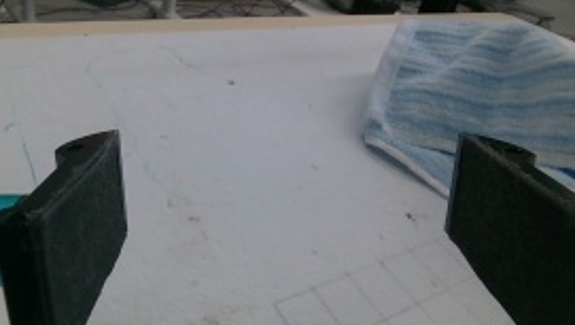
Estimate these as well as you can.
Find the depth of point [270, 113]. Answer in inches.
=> 12.1 inches
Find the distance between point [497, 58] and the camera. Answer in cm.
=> 30.7 centimeters
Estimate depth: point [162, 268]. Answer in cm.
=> 18.6 centimeters
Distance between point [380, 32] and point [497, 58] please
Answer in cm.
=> 20.6 centimeters
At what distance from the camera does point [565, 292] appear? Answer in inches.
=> 2.9 inches
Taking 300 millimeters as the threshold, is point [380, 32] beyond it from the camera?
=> yep
